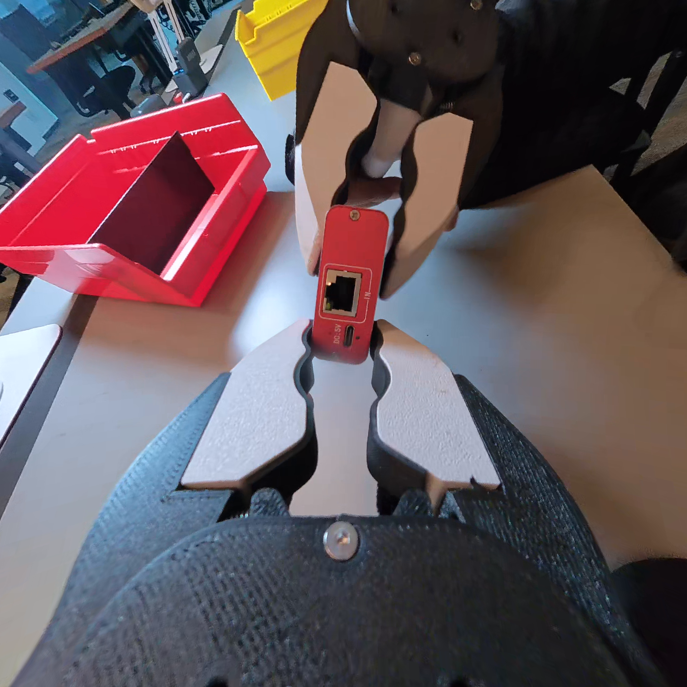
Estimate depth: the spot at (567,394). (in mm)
170
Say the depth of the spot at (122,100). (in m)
2.710
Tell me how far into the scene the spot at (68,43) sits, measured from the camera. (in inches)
83.1
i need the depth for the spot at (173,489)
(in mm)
61
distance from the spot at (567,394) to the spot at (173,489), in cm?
20.1
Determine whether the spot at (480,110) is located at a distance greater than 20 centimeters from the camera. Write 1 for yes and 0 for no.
0
